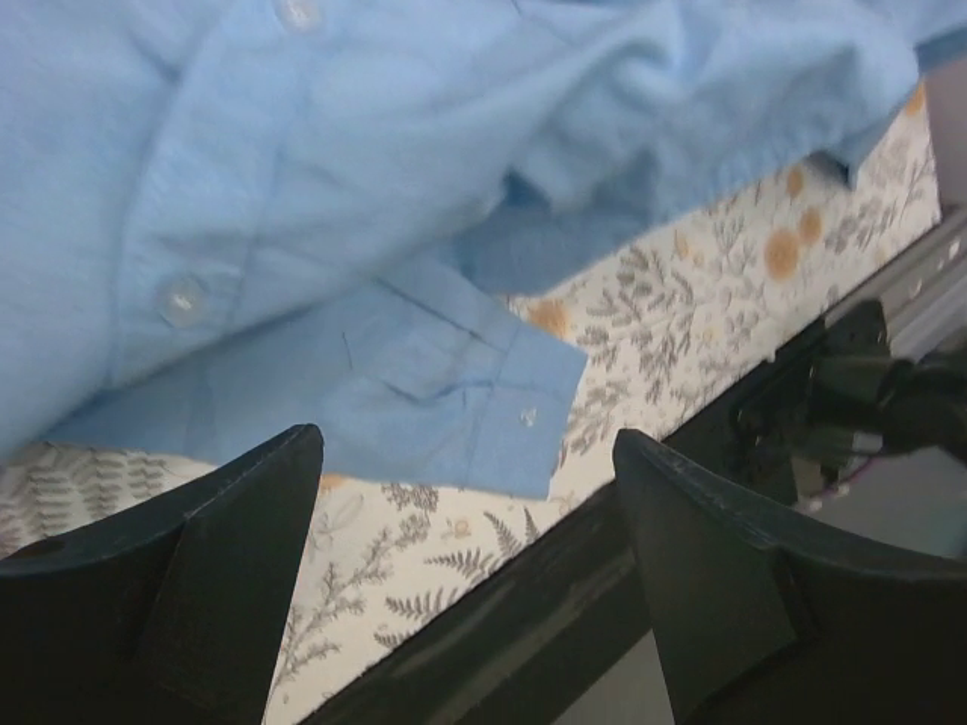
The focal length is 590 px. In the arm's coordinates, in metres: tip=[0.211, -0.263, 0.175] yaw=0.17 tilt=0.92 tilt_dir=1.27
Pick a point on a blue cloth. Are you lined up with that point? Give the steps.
Blue cloth: at (296, 177)
Spot straight below the gripper: (303, 378)
Error right in the picture ≈ -0.033 m
Error up in the picture ≈ 0.068 m
Picture right, in the arm's axes = (cos(yaw), sin(yaw)) = (cos(0.17), sin(0.17)) = (0.986, 0.169)
Picture up, in the arm's axes = (-sin(yaw), cos(yaw)) = (-0.169, 0.986)
Move = error right · picture right + error up · picture up = -0.033 · (0.986, 0.169) + 0.068 · (-0.169, 0.986) = (-0.044, 0.061) m
New position = tip + move = (0.211, -0.263) + (-0.044, 0.061) = (0.167, -0.202) m
Distance to move = √((-0.044)² + 0.061²) = 0.075 m
Lined up (within 0.02 m)? 0.075 ≥ 0.02, so no
